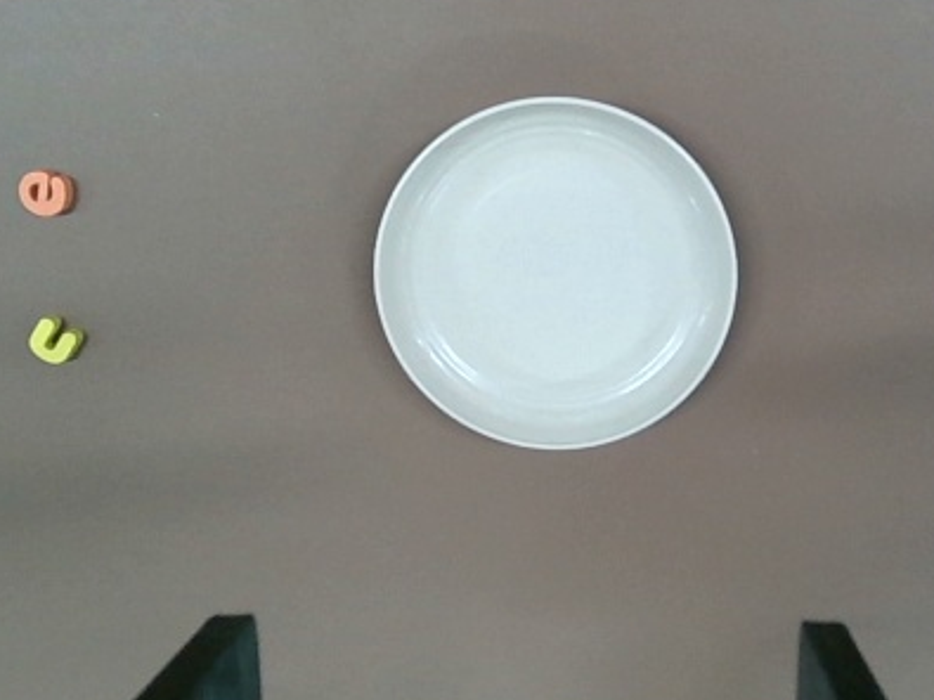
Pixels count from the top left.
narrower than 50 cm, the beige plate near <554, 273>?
Yes
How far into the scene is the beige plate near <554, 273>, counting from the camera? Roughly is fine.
Roughly 52 cm
